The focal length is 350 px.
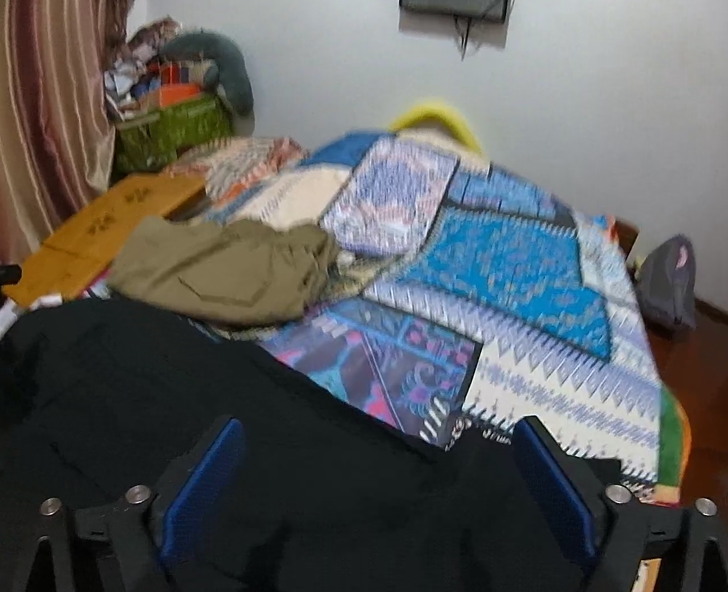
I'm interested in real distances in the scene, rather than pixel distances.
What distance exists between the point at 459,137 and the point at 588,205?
0.632m

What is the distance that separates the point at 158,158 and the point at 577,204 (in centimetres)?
186.0

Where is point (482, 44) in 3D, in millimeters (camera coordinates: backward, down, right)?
(-1033, -977, 435)

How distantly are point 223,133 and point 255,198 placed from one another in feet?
4.006

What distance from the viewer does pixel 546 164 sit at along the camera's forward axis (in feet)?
4.061

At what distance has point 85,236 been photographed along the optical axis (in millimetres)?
590

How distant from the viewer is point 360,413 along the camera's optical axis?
244mm

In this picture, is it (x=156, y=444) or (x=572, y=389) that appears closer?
(x=156, y=444)

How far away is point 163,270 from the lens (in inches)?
15.65

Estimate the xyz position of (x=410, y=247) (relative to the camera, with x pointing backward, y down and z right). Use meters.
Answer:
(-0.485, -0.068, 0.065)

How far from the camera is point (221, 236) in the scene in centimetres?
45.6

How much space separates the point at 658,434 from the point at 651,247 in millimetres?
1470

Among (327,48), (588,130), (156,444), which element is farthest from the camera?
(327,48)

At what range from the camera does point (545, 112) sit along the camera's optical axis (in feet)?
3.624

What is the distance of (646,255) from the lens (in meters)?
1.244

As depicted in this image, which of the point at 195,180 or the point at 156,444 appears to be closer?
the point at 156,444

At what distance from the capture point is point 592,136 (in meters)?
1.078
